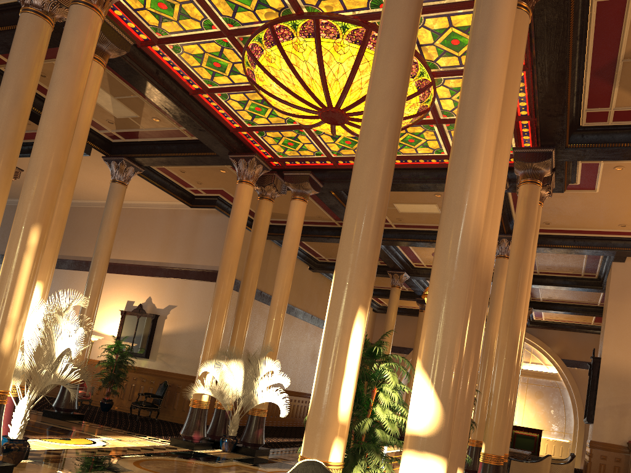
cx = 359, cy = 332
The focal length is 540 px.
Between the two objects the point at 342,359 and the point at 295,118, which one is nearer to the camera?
the point at 342,359

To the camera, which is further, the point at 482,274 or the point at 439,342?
the point at 482,274

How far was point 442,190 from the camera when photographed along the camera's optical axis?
1099cm

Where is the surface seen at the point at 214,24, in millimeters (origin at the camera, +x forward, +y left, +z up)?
(7417, 2039, 4252)

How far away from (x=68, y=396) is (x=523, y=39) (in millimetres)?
10854

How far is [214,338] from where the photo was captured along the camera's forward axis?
1044cm

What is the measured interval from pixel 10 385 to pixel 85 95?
13.0 feet

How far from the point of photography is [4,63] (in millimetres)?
9398

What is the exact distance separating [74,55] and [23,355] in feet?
11.8

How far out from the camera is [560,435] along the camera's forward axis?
2367 cm

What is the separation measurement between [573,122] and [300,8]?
4418 mm

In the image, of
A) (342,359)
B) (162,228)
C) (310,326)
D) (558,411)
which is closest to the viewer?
(342,359)

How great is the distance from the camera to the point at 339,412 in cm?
419

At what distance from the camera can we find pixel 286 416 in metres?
19.9

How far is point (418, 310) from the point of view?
1032 inches

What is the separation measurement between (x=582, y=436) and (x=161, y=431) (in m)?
18.1

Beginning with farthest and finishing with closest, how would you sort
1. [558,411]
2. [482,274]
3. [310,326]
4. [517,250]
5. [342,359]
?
[558,411] → [310,326] → [517,250] → [482,274] → [342,359]

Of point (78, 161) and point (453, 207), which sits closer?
point (453, 207)

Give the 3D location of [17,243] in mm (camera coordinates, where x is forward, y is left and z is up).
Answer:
(5762, 3672, 950)

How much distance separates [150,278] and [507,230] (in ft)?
33.5

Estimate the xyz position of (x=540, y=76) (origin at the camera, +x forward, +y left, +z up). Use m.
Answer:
(6.95, -2.33, 3.31)

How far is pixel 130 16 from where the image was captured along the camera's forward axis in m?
7.47

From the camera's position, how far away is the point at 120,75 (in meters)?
8.58
